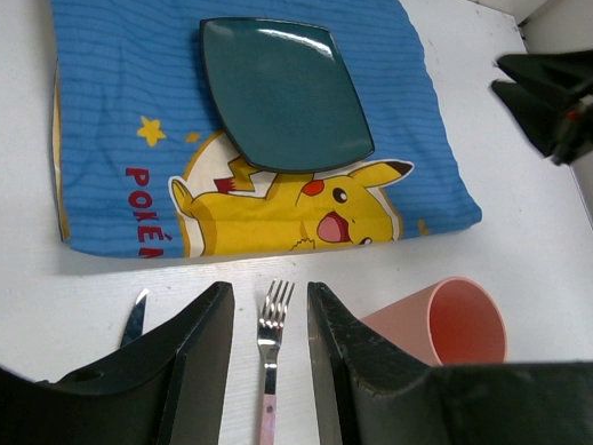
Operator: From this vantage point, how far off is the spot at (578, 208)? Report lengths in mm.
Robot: Around 740 millimetres
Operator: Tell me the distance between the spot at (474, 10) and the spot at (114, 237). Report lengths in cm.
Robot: Around 73.7 centimetres
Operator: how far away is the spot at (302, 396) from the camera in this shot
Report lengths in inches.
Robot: Around 15.6 inches
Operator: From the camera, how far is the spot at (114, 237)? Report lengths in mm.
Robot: Around 336 millimetres
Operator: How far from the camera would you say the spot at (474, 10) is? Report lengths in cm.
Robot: Around 78.8 centimetres
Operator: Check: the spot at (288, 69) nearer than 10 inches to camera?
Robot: No
